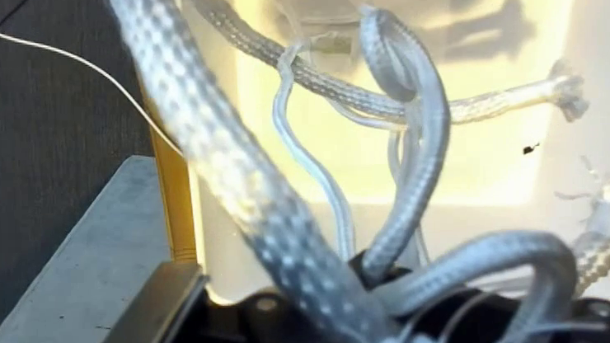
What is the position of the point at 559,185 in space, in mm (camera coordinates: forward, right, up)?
(518, 211, -13)

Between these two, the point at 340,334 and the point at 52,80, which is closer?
the point at 340,334

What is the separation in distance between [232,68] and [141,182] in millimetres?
810

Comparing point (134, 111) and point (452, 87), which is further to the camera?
point (134, 111)

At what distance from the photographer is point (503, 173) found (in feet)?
1.840

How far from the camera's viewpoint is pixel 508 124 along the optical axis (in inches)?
21.44

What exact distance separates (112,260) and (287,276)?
2.906 ft

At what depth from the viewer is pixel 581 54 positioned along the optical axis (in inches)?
19.00

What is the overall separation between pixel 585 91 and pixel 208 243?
30.7cm

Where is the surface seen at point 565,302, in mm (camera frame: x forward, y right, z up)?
(128, 54, -27)

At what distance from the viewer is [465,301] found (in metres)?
0.140

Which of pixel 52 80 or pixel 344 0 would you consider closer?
pixel 344 0

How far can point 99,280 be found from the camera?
890 millimetres

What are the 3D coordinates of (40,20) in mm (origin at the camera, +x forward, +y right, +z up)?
(1266, -557, 318)

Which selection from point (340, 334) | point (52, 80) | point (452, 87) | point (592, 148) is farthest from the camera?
point (52, 80)

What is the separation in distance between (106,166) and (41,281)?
1.793 ft

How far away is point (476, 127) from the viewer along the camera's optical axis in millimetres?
545

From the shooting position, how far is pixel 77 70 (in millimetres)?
1308

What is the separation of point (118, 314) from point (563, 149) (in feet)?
1.977

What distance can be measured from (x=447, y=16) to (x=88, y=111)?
3.379ft

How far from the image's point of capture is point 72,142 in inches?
54.14

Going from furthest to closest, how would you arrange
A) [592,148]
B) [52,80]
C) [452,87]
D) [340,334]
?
[52,80]
[452,87]
[592,148]
[340,334]

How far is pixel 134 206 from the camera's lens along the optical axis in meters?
1.126
